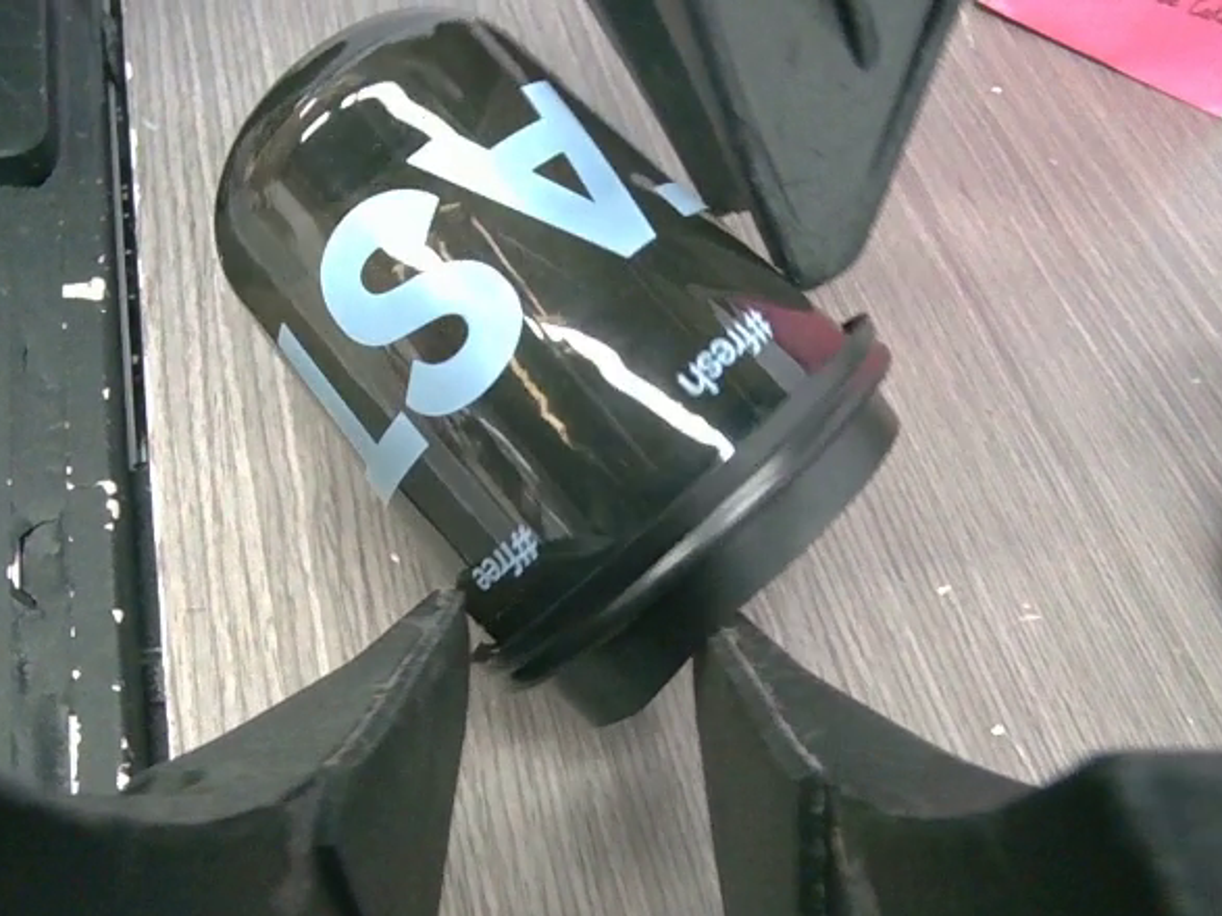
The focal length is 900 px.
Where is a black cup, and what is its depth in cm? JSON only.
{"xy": [579, 375], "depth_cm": 12.2}
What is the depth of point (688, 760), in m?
0.186
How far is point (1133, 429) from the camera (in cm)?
25.9
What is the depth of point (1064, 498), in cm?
24.1
